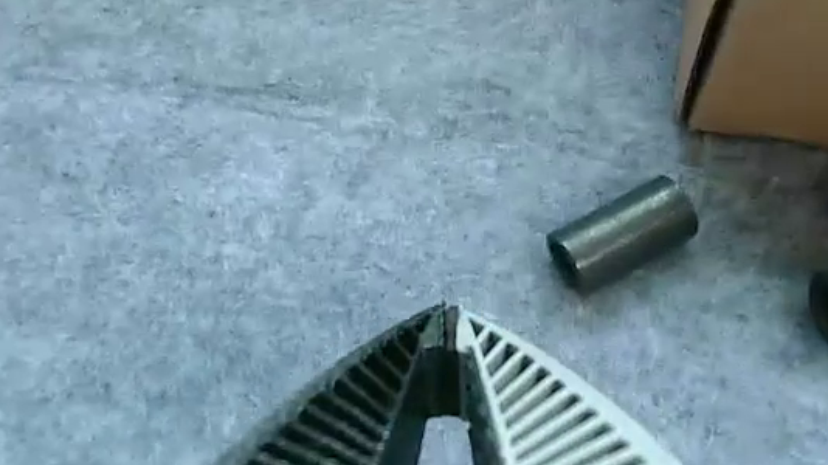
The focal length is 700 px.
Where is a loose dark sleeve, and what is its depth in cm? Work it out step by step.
Location: (624, 233)
Edges: (559, 268), (690, 199)
Span in the image = sqrt((690 - 559)**2 + (268 - 199)**2) = 148 px
True span ~ 3.6 cm
Depth = focal length * true span / span in the image = 700 * 3.6 / 148 = 17.0 cm
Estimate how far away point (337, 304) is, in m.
0.178
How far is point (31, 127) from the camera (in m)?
0.211
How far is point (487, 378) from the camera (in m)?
0.103
